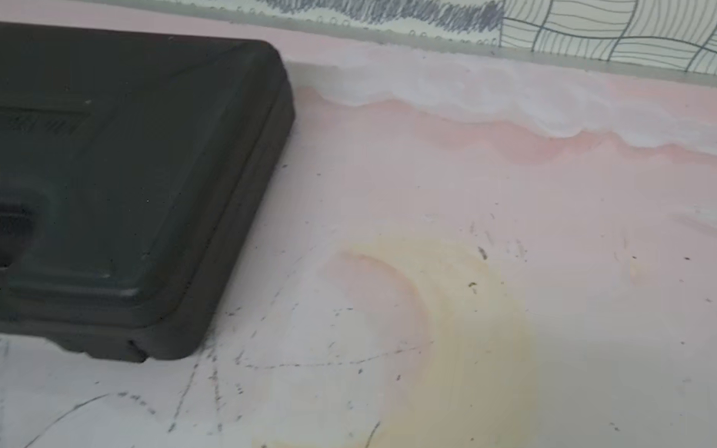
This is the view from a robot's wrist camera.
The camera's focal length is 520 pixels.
Estimate depth: the point at <193, 177>.
About 276mm

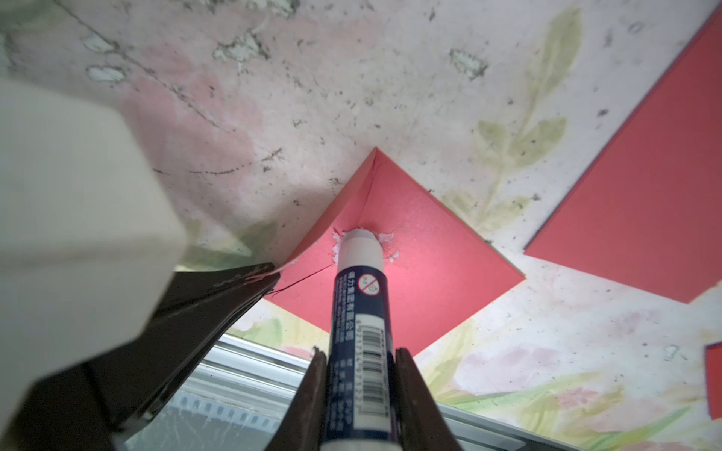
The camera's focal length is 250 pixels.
Estimate depth: the point at <315, 236>.
About 128mm

